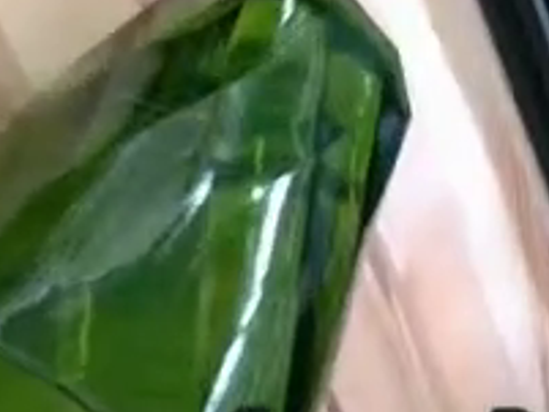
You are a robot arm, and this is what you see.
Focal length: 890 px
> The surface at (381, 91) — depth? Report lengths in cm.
around 17.7 centimeters
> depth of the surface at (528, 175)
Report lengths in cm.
around 32.2 centimeters
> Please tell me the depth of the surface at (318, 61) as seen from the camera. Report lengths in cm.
around 16.7 centimeters
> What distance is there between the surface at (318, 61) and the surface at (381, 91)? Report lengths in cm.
around 1.7 centimeters
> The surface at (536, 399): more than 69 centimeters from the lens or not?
nope
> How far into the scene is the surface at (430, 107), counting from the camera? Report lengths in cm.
around 29.3 centimeters
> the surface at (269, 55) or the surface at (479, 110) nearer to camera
the surface at (269, 55)
